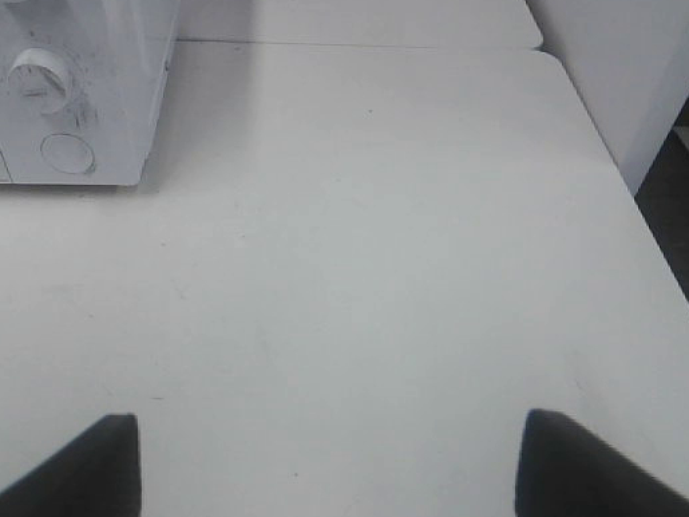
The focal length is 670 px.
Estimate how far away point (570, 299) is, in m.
0.477
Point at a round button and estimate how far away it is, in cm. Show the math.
Pixel: (67, 152)
Opposite edges: (42, 154), (94, 154)
Size in the image = 94 - 42 = 52 px
Actual size ≈ 3.6 cm
Depth = focal length · actual size / size in the image = 670 · 3.6 / 52 = 46.4 cm
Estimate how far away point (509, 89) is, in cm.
65.4
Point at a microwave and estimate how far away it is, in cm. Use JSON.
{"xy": [34, 87], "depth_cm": 42.3}
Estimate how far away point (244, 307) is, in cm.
45.4
